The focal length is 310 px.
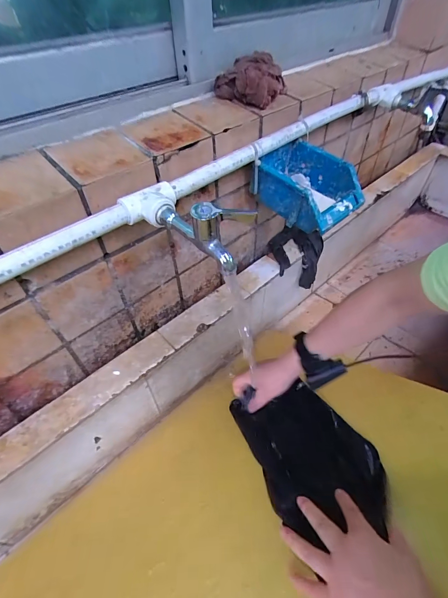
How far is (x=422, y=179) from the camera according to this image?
3.437 feet

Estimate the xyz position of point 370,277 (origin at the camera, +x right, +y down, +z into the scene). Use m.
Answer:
(0.430, -0.063, 0.898)

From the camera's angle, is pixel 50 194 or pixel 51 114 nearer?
pixel 50 194

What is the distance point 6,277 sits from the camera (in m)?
0.318

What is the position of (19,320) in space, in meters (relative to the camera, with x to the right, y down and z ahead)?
(-0.259, 0.028, 0.387)

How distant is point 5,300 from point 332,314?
432mm

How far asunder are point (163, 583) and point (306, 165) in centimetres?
68.1

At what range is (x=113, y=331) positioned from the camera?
51.1 cm

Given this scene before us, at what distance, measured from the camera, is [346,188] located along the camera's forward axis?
53.4cm

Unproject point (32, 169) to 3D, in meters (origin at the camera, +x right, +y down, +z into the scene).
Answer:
(-0.227, -0.154, 0.362)

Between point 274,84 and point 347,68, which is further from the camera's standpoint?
point 347,68

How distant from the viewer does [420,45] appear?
762mm

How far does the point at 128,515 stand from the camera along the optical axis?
0.490 m

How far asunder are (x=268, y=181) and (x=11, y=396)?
51.8 cm

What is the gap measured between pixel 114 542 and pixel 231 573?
0.636 feet

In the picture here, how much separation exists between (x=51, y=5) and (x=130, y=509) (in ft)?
2.332

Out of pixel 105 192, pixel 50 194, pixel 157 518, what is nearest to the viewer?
pixel 50 194

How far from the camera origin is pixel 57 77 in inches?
15.86

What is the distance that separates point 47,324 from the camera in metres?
0.418

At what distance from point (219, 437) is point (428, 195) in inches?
44.19

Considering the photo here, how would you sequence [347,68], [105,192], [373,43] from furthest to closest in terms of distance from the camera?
[373,43], [347,68], [105,192]

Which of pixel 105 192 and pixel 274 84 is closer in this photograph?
pixel 105 192

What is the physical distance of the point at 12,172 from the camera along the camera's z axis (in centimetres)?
35.5
